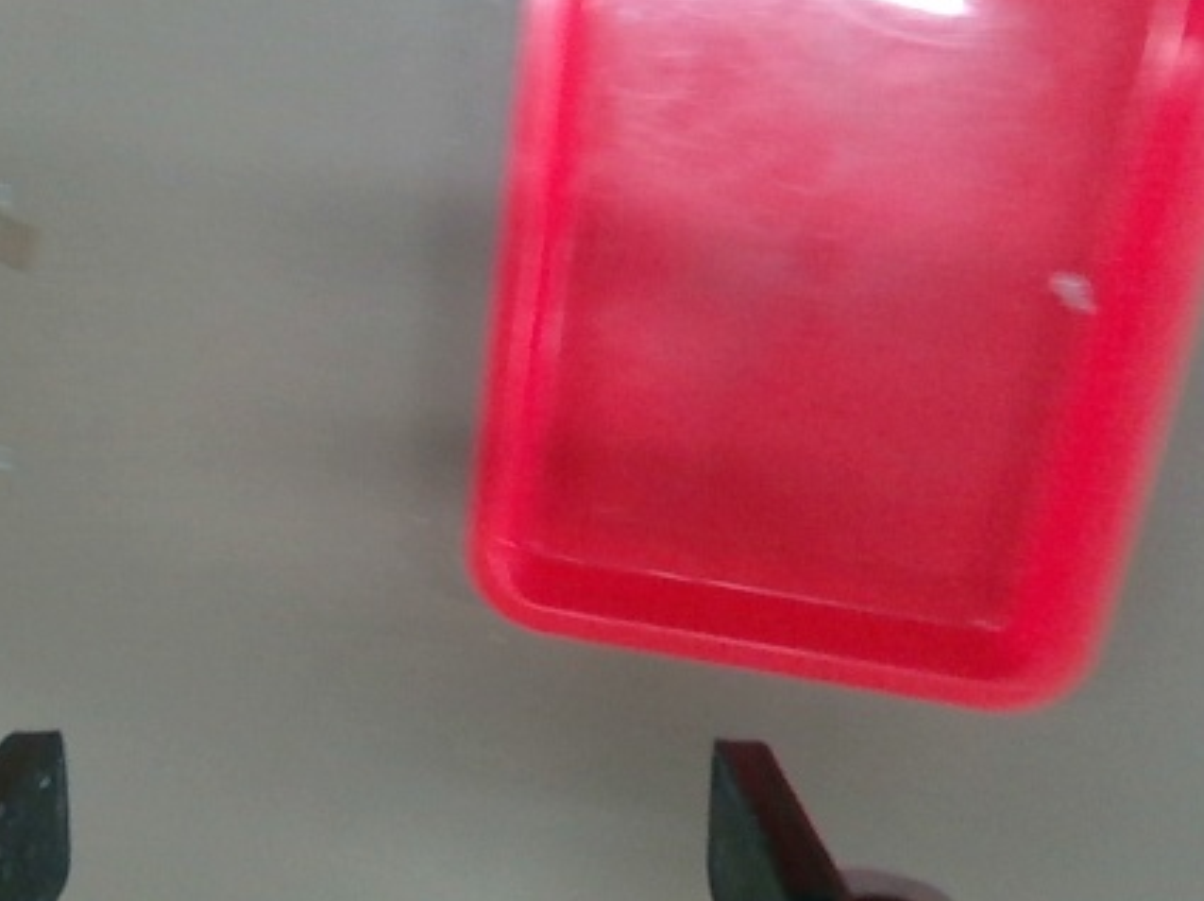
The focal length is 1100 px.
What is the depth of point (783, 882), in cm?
11.4
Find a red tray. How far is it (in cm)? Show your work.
Position in the image: (882, 120)
Edge pixels: (505, 228), (1198, 299)
Apparent span = sqrt((1198 - 505)^2 + (299 - 228)^2) = 697 px
True span ≈ 26.5 cm
Depth = focal length * true span / apparent span = 1100 * 26.5 / 697 = 41.8 cm
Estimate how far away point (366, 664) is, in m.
0.547
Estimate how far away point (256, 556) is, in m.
0.542
